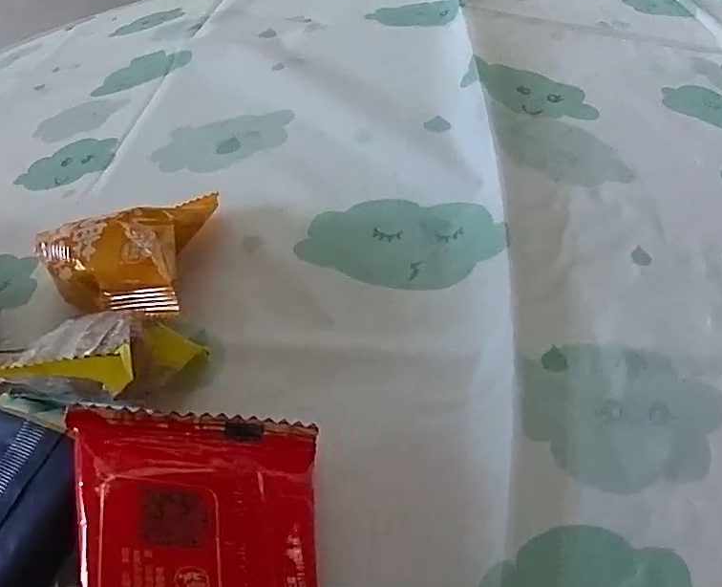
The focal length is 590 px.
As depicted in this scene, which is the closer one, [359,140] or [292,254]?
[292,254]

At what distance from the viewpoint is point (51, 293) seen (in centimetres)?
21.1

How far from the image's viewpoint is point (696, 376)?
0.499 feet

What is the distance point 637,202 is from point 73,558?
21.5cm

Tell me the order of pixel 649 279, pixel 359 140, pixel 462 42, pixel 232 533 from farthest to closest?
pixel 462 42 → pixel 359 140 → pixel 649 279 → pixel 232 533

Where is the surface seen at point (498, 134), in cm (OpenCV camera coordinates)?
(5.8, -6.7, 23.3)

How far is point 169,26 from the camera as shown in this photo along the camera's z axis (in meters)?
0.403

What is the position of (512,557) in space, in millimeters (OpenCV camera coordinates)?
(38, 58, 124)

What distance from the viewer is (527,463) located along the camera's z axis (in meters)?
0.140

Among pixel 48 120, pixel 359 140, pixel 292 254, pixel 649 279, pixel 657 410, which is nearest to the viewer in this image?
pixel 657 410

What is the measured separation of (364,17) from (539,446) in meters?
0.293

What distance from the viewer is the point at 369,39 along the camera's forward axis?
0.317 m

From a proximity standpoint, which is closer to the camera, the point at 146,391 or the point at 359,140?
the point at 146,391

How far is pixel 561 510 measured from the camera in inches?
5.17

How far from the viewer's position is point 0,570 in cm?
9.8

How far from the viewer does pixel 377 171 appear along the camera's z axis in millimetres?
228

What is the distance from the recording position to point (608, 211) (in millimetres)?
200

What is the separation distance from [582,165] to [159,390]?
17.8cm

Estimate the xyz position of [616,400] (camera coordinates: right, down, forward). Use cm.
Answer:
(7.2, 2.4, 15.0)

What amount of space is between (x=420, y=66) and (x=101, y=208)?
0.561 feet

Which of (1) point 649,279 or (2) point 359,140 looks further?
(2) point 359,140

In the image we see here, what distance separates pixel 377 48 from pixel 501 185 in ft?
0.485
